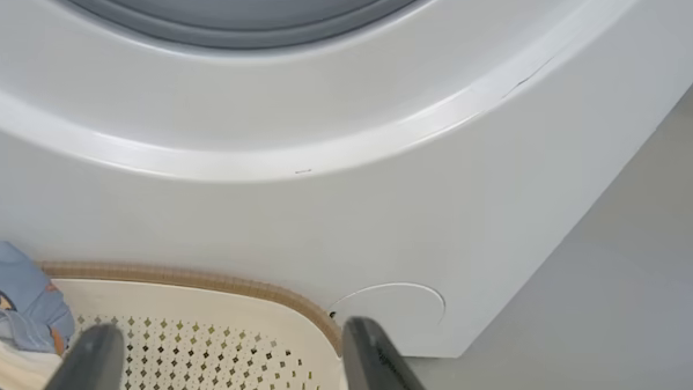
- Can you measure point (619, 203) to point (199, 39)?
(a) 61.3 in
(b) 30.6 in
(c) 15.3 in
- (b)
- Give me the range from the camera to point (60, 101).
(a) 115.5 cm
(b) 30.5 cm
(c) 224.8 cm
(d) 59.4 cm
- (b)
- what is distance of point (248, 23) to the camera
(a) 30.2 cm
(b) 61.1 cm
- (a)
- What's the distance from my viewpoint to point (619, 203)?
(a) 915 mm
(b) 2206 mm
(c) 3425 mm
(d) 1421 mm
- (a)
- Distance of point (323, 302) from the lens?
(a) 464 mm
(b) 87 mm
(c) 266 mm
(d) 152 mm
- (a)
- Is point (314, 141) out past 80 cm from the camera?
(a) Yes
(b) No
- (b)
